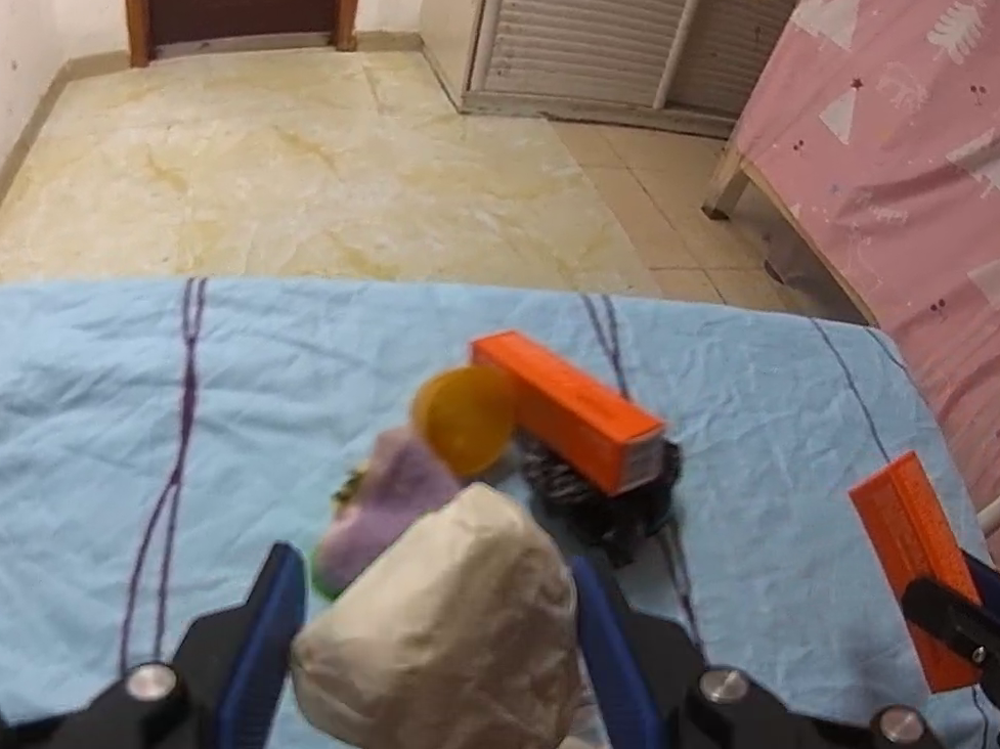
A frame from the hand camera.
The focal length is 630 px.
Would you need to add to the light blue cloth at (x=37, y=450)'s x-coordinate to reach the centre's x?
Yes
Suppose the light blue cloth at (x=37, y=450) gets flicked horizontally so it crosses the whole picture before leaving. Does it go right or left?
Right
